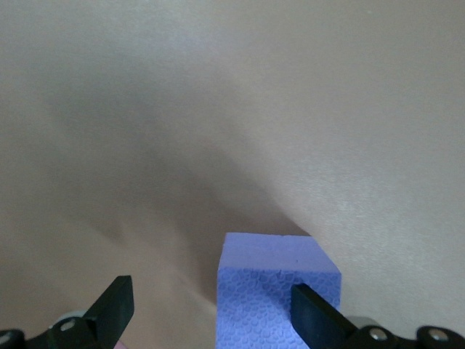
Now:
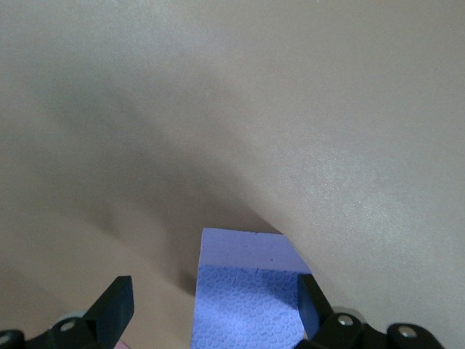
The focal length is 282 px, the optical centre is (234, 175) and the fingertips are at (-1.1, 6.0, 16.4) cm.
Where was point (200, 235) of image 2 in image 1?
[222, 238]
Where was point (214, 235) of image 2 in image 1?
[237, 238]
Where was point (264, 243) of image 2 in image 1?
[289, 245]
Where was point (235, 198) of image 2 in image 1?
[257, 200]
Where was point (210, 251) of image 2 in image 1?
[231, 254]
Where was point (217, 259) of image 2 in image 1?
[238, 262]
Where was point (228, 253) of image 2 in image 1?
[250, 255]
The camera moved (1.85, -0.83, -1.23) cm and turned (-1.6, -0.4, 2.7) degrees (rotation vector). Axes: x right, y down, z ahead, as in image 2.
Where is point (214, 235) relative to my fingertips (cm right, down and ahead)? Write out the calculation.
Match in image 1: (237, 238)
Lens distortion: small
Without the rotation = (237, 238) rotated by (1.6, 0.4, -2.7) degrees = (242, 230)
Disparity in x = 242 - 214 = 28 px
Pixels from centre = 242 - 234 = 8 px
Depth = (focal length × move right - pixels from centre × move ahead) / disparity = (282 × 1.85 - 8 × (-1.23)) / 28 = (521.7 - (-9.84)) / 28 = 531.54 / 28 = 19.0 cm
Right of the camera = (x - centre x) × depth / focal length = (214 - 234) × 19.0 / 282 = -1.3 cm
Down from the camera = (y - centre y) × depth / focal length = (235 - 175) × 19.0 / 282 = 4.0 cm
From the fingertips = (right, down, depth) - fingertips = (-1.3, 4.0, 19.0) - (-1.1, 6.0, 16.4) = (-0.2, -2.0, 2.6) cm
Would the fingertips close on that exact spot? no
